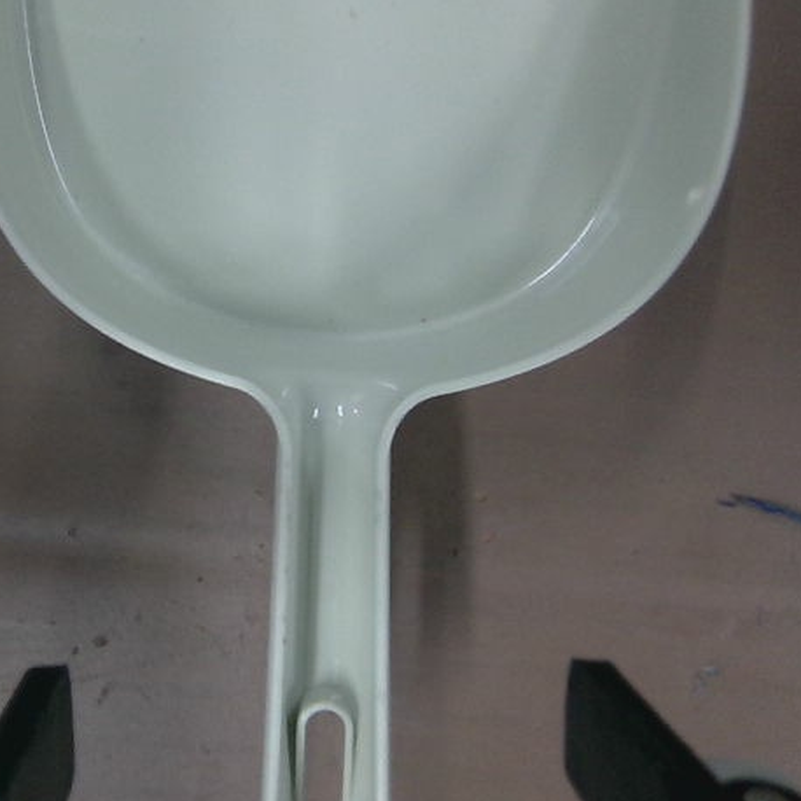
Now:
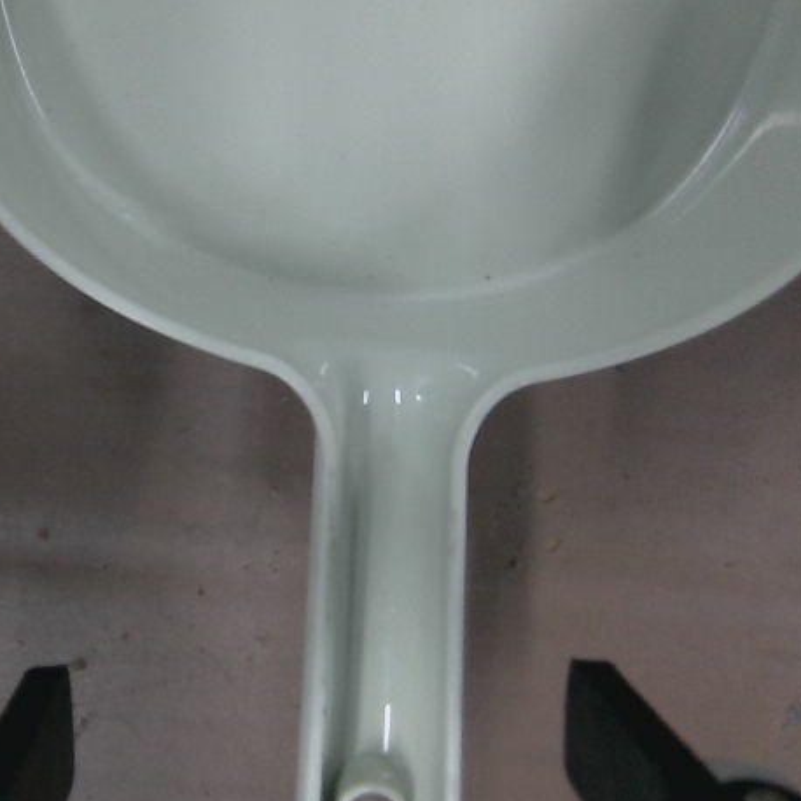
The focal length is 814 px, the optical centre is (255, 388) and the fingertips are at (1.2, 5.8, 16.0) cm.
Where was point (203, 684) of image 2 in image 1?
[203, 658]
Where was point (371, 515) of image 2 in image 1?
[323, 501]
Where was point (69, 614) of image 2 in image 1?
[92, 599]
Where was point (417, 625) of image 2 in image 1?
[356, 582]
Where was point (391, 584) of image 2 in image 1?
[338, 553]
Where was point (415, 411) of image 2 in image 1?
[353, 421]
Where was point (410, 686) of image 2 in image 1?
[353, 630]
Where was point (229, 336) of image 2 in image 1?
[215, 366]
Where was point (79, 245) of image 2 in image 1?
[102, 299]
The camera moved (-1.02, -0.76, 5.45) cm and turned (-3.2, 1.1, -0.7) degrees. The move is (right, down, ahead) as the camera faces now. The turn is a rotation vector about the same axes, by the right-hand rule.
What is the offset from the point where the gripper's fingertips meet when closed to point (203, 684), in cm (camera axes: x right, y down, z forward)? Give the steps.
Same point in image 1: (203, 658)
Lens distortion: small
With the camera's turn undone = (203, 658) rotated by (3.2, -1.1, 0.7) degrees = (185, 608)
Shift in y = 608 - 684 = -76 px
Pixels from centre = 608 - 388 = 220 px
Depth = (focal length × move down - pixels from centre × move ahead) / shift = (814 × (-0.76) - 220 × 5.45) / (-76) = (-618.64 - 1199) / (-76) = -1817.64 / (-76) = 23.9 cm
Right of the camera = (x - centre x) × depth / focal length = (203 - 255) × 23.9 / 814 = -1.5 cm
Down from the camera = (y - centre y) × depth / focal length = (684 - 388) × 23.9 / 814 = 8.7 cm
From the fingertips = (right, down, depth) - fingertips = (-1.5, 8.7, 23.9) - (1.2, 5.8, 16.0) = (-2.7, 2.9, 7.9) cm
Would the fingertips close on that exact spot? no
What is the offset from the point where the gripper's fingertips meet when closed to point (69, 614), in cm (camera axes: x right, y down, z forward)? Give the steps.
Same point in image 1: (92, 599)
Lens distortion: small
With the camera's turn undone = (92, 599) rotated by (3.2, -1.1, 0.7) degrees = (76, 550)
Shift in y = 550 - 614 = -64 px
Pixels from centre = 550 - 388 = 162 px
Depth = (focal length × move down - pixels from centre × move ahead) / shift = (814 × (-0.76) - 162 × 5.45) / (-64) = (-618.64 - 882.9) / (-64) = -1501.54 / (-64) = 23.5 cm
Right of the camera = (x - centre x) × depth / focal length = (69 - 255) × 23.5 / 814 = -5.4 cm
Down from the camera = (y - centre y) × depth / focal length = (614 - 388) × 23.5 / 814 = 6.5 cm
From the fingertips = (right, down, depth) - fingertips = (-5.4, 6.5, 23.5) - (1.2, 5.8, 16.0) = (-6.6, 0.7, 7.5) cm
Would the fingertips close on that exact spot? no
